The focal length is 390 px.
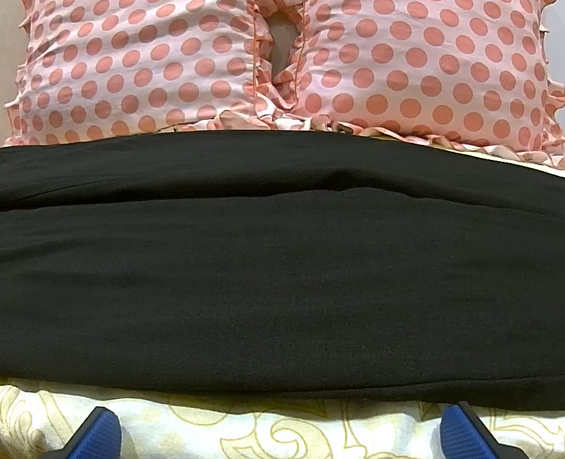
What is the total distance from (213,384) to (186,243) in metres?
0.105

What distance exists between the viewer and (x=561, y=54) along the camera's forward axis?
57.3 centimetres

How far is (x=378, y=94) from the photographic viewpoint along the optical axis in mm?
476

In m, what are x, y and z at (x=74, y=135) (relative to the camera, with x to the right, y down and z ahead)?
(-0.316, -0.158, 0.522)

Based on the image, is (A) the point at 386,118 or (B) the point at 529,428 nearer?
(B) the point at 529,428

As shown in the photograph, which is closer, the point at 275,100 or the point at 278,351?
the point at 278,351

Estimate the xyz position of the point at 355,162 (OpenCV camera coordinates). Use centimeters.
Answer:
(5.5, -5.2, 28.6)

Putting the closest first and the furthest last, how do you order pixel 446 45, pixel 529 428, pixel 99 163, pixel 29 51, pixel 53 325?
pixel 529 428
pixel 53 325
pixel 99 163
pixel 446 45
pixel 29 51

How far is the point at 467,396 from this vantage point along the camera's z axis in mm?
105

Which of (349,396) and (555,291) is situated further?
(555,291)

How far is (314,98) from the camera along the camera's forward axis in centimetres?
50.7

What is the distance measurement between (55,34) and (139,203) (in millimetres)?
471

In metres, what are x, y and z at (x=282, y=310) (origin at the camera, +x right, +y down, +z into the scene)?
(0.000, 0.031, 0.143)

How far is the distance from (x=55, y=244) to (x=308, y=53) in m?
0.451

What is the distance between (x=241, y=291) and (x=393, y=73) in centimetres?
41.5

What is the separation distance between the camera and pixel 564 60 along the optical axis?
57.8 centimetres

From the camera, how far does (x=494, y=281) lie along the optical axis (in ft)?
0.529

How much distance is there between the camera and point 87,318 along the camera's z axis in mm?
141

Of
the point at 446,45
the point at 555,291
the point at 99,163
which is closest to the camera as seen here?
the point at 555,291

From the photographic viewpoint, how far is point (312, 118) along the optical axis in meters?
0.496

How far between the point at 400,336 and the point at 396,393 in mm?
27

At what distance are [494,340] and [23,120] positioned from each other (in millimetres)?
691

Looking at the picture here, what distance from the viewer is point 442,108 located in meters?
0.463
